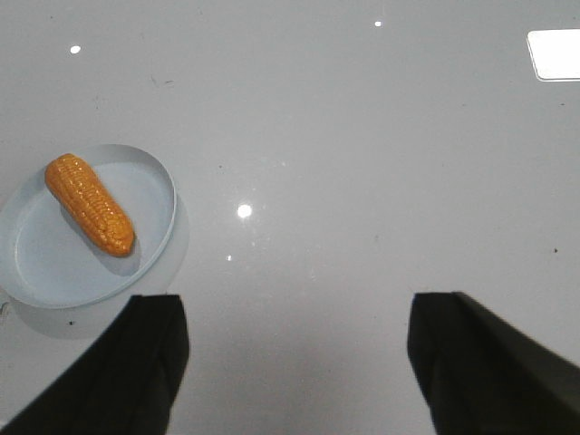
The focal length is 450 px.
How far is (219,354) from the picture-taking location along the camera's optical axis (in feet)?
1.24

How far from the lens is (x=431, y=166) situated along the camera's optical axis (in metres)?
0.45

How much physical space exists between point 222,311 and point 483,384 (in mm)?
333

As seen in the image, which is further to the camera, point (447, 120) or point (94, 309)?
point (447, 120)

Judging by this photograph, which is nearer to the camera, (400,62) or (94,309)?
(94,309)

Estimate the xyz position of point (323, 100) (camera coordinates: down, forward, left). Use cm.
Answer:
(-12.2, 51.0, -4.1)

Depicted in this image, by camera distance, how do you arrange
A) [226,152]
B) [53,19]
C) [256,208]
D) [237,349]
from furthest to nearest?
1. [53,19]
2. [226,152]
3. [256,208]
4. [237,349]

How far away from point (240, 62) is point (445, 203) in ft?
1.00

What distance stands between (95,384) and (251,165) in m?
0.40

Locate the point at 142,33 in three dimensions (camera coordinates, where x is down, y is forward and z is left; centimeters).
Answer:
(-23.5, 61.0, 19.6)

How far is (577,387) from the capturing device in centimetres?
7.2

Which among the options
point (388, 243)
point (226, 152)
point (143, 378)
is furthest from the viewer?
point (226, 152)

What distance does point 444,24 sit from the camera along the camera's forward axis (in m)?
0.55

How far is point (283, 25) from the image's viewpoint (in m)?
0.58

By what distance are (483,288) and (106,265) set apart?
1.130 feet

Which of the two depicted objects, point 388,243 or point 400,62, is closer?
point 388,243

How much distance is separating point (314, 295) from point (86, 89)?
0.40m

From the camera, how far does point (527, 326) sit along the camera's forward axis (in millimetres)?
359

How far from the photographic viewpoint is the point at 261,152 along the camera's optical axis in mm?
482

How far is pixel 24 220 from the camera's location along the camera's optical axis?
46.5 centimetres

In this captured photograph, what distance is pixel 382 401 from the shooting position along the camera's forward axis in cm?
34.6

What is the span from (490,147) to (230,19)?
373 mm

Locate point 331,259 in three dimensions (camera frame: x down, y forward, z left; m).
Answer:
(0.048, 0.409, -0.041)
